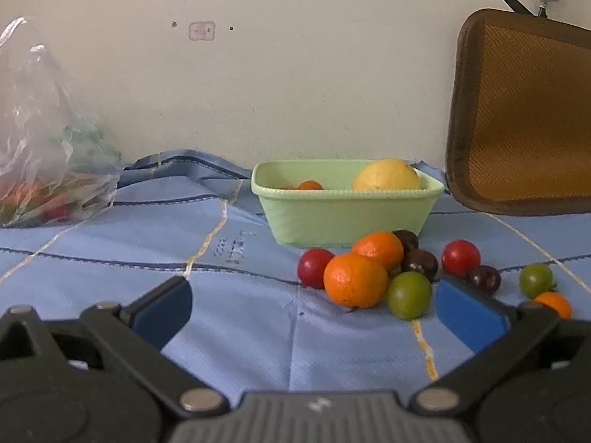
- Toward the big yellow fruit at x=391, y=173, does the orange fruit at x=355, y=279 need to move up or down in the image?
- up
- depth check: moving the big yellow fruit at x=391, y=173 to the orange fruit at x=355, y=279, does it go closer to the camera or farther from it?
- closer
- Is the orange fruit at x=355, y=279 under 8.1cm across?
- yes
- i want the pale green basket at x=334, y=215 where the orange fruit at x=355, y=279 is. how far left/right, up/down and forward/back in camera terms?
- 0.9cm to the right, then 3.3cm down, then 9.2cm back
